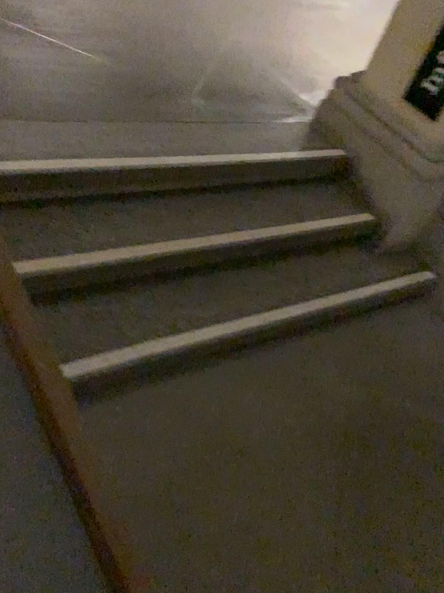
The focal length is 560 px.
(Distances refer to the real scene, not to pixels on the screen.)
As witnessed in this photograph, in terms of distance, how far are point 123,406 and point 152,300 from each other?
40 cm

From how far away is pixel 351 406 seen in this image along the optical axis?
83.7 inches

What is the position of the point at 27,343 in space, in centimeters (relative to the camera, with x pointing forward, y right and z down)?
(137, -47, 11)

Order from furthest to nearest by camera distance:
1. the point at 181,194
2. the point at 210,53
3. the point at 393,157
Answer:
the point at 210,53, the point at 393,157, the point at 181,194

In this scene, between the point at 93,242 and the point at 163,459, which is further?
the point at 93,242

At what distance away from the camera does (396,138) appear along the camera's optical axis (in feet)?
8.56

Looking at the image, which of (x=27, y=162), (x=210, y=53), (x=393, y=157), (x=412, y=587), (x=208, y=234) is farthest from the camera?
(x=210, y=53)

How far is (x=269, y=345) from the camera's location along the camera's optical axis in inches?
86.9

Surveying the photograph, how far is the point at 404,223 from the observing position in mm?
2665

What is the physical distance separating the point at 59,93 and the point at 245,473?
66.1 inches

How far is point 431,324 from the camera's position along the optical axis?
270 centimetres

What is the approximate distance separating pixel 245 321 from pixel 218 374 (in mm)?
218

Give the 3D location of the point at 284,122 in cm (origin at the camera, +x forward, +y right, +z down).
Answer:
(283, 32, -87)

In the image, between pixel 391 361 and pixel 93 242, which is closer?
pixel 93 242

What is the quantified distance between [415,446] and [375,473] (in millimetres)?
250

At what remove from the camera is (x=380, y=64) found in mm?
2675

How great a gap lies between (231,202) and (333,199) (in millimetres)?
570

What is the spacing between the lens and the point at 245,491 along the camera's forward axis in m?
1.72

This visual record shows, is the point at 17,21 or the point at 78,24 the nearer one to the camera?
the point at 17,21

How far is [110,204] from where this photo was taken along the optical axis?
6.89 ft

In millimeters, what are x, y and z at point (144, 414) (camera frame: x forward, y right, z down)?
(1811, -250, 383)

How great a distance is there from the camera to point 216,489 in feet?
5.56

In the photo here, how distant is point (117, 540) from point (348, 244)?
74.6 inches
